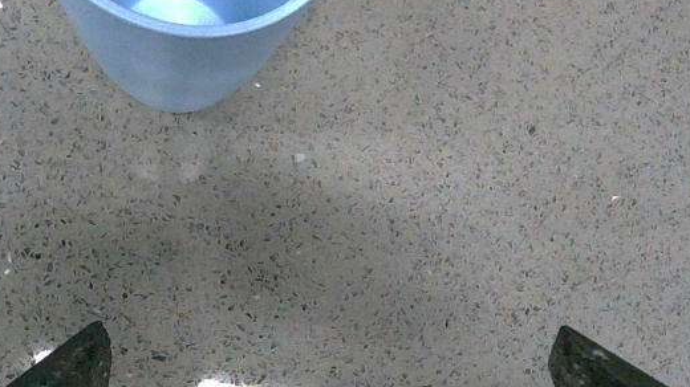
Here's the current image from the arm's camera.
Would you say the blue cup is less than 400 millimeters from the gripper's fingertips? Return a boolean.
true
